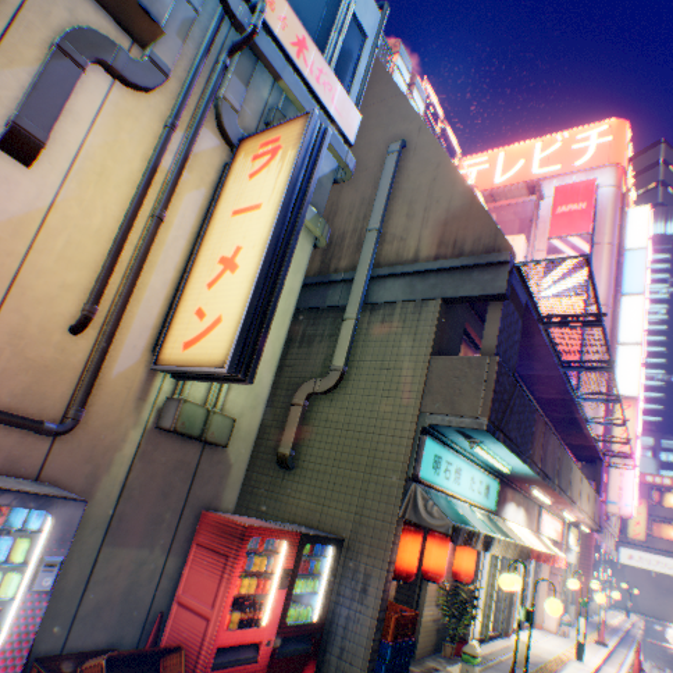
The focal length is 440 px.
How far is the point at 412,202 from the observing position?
9695mm

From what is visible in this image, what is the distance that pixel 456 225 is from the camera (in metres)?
8.72

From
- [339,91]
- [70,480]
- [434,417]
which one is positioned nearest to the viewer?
[70,480]

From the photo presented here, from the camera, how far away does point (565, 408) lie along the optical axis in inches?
564

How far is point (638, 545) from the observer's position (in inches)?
1585

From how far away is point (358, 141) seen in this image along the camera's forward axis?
463 inches

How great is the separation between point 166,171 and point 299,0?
4.46 meters

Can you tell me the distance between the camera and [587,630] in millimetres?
18137

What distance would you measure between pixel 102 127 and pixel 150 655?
5.89 m

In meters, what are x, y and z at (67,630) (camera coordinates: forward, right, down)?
(4.61, -2.90, 3.19)

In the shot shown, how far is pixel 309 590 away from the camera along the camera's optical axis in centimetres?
651

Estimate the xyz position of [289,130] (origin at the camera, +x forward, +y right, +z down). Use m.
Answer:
(5.74, -0.56, -2.51)

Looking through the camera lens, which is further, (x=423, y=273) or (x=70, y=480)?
(x=423, y=273)

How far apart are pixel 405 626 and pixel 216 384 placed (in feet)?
16.1

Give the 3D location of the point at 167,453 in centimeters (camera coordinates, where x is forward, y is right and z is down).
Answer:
(564, -216, 153)

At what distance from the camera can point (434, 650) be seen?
30.4 feet

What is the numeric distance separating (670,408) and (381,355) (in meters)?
78.3

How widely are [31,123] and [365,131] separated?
28.6ft

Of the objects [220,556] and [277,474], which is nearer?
[220,556]

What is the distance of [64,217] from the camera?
485cm

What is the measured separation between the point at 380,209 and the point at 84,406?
280 inches

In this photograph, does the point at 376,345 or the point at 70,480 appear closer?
the point at 70,480

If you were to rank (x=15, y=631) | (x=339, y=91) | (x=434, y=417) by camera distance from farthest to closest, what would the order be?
(x=339, y=91) → (x=434, y=417) → (x=15, y=631)
